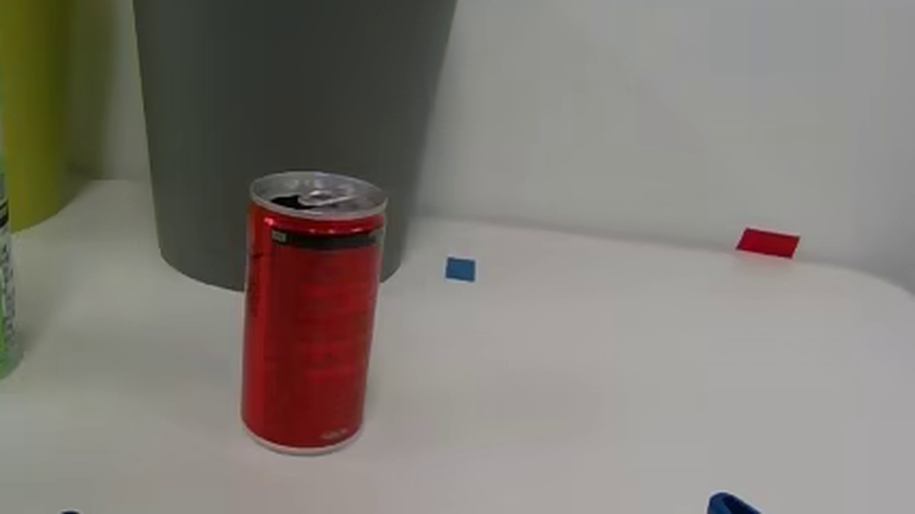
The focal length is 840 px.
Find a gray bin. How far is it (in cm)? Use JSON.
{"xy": [260, 13], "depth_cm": 40.9}
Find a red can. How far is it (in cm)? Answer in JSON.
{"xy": [313, 262], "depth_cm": 30.6}
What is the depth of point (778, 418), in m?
0.42
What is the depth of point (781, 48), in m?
0.59
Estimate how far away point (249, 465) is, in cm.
33.4
